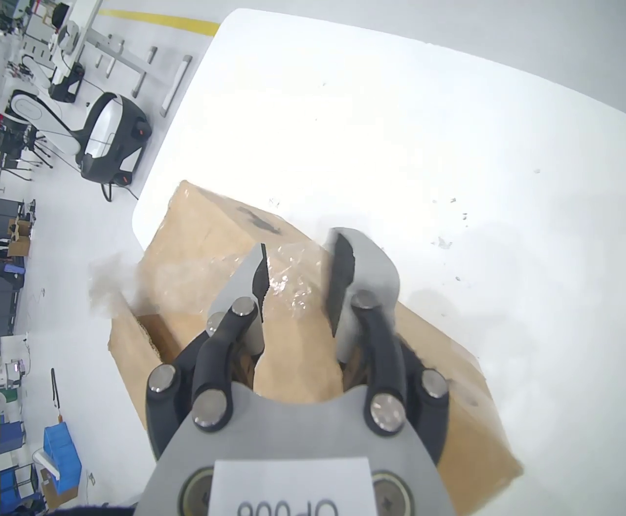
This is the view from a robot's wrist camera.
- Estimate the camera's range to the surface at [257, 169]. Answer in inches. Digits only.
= 15.6
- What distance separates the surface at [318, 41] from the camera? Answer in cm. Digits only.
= 34.3
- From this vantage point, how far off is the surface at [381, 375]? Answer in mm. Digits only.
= 63
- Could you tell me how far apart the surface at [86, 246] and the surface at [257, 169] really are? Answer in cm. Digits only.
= 293.3
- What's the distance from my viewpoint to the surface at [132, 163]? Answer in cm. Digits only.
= 186.3
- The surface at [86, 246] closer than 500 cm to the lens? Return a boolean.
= True
